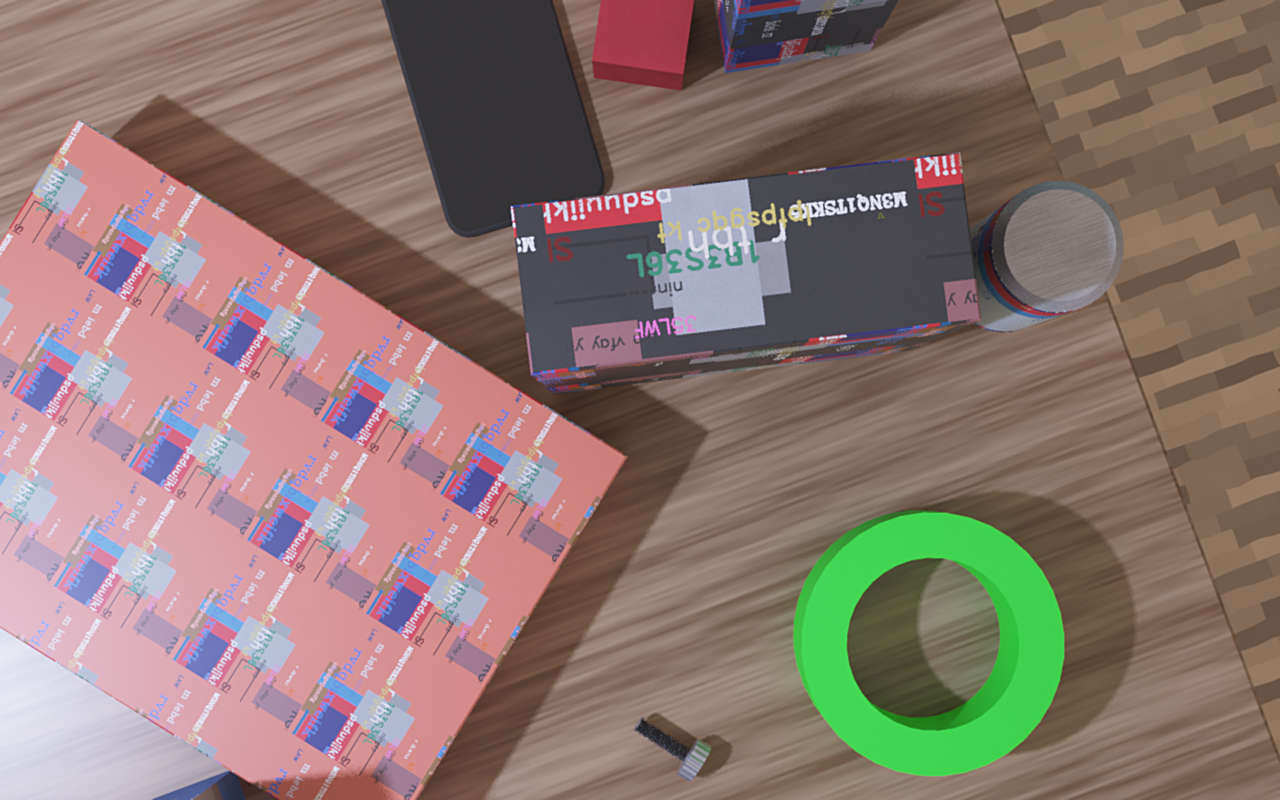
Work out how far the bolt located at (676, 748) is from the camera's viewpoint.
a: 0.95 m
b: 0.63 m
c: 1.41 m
a
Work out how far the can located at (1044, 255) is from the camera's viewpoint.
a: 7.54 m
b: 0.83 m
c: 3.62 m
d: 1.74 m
b
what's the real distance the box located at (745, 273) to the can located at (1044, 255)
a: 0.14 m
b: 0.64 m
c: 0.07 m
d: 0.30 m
a
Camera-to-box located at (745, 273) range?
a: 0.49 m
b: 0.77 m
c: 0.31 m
b
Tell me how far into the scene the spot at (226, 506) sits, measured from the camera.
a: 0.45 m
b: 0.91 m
b
